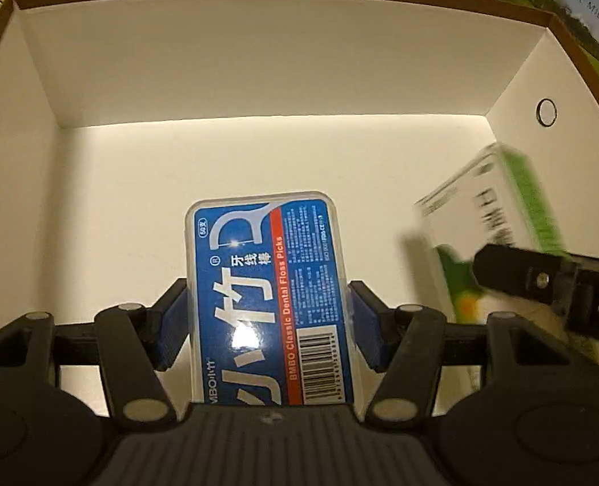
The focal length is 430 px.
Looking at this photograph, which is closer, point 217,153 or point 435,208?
point 435,208

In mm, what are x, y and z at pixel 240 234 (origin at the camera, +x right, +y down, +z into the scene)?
(-20, -3, 144)

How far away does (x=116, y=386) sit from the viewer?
68 mm

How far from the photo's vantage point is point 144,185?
0.251m

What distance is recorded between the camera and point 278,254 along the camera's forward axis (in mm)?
142

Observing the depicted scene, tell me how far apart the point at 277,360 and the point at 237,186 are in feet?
0.503

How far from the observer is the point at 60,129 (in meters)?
0.249

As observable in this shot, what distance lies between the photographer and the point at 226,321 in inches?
5.30

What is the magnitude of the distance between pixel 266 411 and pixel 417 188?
0.819 ft

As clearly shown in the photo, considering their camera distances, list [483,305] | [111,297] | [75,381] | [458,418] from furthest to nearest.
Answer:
1. [111,297]
2. [75,381]
3. [483,305]
4. [458,418]

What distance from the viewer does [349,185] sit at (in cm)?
27.9

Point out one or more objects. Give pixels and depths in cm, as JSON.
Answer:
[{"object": "green carton", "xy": [490, 218], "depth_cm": 17.7}, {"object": "blue dental floss pick case", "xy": [266, 280], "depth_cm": 13.9}]

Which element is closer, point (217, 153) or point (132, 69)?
point (132, 69)

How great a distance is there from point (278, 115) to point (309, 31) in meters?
0.078

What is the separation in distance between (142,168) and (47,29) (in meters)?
0.107

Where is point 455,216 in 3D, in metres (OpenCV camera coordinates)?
(0.074, -0.011, 0.194)

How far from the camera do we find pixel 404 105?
0.300 m

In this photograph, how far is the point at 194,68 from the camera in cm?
23.0
